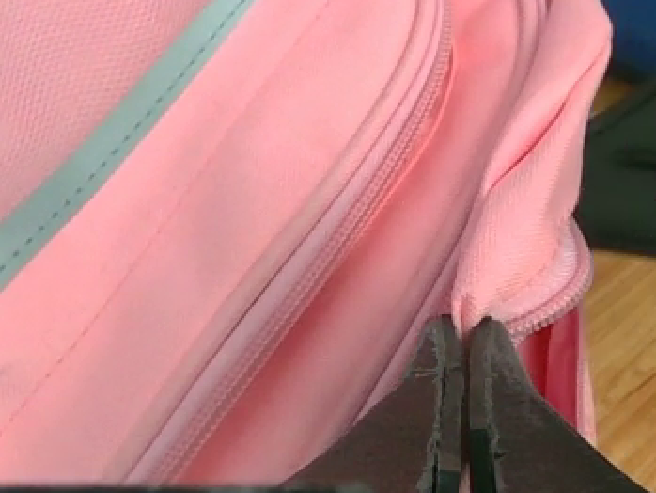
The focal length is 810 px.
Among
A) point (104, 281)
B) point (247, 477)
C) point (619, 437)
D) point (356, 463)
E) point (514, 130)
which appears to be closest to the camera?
point (356, 463)

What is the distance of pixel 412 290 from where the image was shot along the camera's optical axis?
17.7 centimetres

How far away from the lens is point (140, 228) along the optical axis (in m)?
0.205

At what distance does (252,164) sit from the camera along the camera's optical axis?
20.0 cm

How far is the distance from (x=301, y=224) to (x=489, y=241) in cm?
5.8

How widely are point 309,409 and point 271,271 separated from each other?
33mm

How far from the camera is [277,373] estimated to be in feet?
0.621

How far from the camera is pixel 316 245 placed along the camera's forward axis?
0.191 meters

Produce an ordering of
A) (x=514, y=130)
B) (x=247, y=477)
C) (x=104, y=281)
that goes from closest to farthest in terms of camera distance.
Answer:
1. (x=514, y=130)
2. (x=247, y=477)
3. (x=104, y=281)

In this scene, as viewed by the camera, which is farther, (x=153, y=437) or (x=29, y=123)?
(x=29, y=123)

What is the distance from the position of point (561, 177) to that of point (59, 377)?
125mm

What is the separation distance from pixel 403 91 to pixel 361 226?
3.3 cm

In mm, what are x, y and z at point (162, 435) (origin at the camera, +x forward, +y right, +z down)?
(191, -36, 42)

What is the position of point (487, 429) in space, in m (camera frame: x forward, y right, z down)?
(0.092, 0.018, 0.021)

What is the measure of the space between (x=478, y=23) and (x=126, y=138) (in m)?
0.091

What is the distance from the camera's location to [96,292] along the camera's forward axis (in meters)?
0.204

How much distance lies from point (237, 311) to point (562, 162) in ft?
0.266

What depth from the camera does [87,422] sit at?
7.78 inches

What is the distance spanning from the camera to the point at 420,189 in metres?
0.189

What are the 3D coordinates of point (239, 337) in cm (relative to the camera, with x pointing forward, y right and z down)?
(19.0, -1.9, 2.1)

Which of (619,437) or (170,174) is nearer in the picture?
(170,174)

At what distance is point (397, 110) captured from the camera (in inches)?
7.51

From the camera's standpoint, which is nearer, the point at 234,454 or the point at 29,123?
the point at 234,454
